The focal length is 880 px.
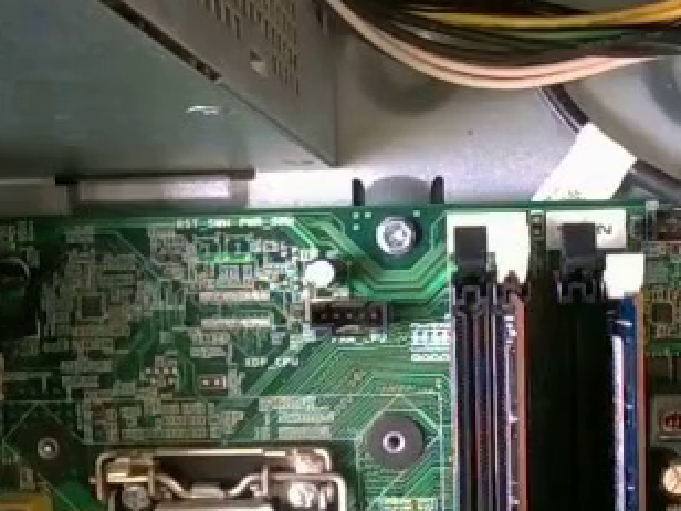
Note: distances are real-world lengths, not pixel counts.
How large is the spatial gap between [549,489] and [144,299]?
0.093 m

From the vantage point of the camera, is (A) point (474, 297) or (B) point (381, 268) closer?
(A) point (474, 297)

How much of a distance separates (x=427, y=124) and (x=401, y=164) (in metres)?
0.010

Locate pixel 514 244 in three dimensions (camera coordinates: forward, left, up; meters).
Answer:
(0.167, -0.034, 0.002)

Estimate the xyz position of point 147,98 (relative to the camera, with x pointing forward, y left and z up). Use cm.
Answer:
(11.3, 2.3, 1.9)

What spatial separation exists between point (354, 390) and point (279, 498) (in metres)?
0.028

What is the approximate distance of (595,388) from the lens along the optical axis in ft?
0.514

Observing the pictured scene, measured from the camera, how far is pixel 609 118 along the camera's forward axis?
18.6 centimetres

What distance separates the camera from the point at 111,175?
0.197 meters

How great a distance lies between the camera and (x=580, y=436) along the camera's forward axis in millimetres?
157

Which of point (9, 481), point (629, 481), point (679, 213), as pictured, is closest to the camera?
point (629, 481)

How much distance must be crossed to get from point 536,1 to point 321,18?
45 mm

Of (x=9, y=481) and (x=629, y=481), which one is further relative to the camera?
(x=9, y=481)

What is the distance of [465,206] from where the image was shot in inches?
7.15

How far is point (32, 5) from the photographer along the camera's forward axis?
0.073 meters

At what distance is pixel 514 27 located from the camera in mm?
178

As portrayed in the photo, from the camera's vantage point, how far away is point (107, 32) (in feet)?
0.268

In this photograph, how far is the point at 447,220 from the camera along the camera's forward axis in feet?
0.588

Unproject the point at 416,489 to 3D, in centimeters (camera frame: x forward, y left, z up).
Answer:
(18.2, -1.6, -5.0)

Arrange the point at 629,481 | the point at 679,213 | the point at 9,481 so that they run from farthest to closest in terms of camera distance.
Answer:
the point at 9,481, the point at 679,213, the point at 629,481

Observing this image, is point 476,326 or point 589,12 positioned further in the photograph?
point 589,12

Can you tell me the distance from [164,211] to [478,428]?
83mm

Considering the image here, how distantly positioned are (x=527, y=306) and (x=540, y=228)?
1.8 cm
